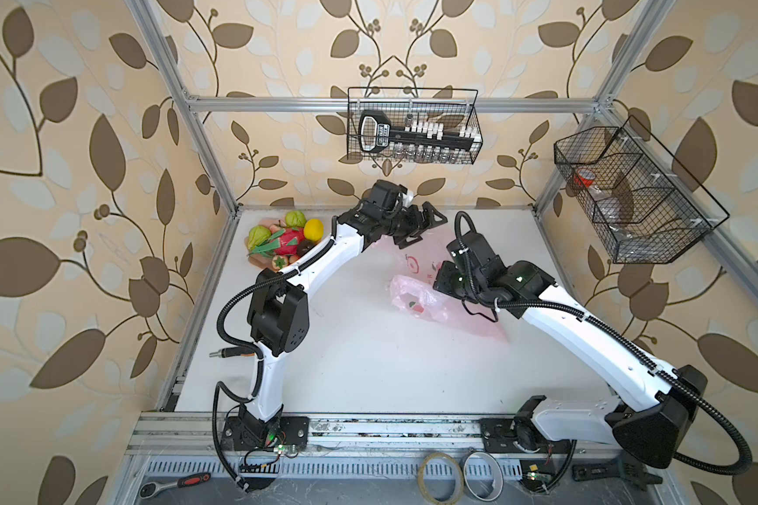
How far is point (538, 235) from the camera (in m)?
1.16
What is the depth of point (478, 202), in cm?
123.7
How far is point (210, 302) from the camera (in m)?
1.00
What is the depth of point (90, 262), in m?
0.64
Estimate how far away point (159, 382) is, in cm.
87.0
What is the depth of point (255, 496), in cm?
68.5
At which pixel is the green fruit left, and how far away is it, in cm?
(258, 233), 103.9 cm
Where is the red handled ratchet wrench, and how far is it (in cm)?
(147, 490), 68.3 cm
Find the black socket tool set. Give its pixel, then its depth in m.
(421, 139), 0.845 m
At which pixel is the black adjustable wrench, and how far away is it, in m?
(630, 470), 0.701 m
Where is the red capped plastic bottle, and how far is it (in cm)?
(586, 179), 82.0 cm
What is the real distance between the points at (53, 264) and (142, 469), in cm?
49.2
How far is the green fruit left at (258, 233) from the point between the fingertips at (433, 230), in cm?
56.2
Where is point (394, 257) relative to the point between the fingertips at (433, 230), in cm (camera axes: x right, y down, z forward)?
-9.0, 8.0, 15.7
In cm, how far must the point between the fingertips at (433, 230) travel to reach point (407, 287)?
20.7
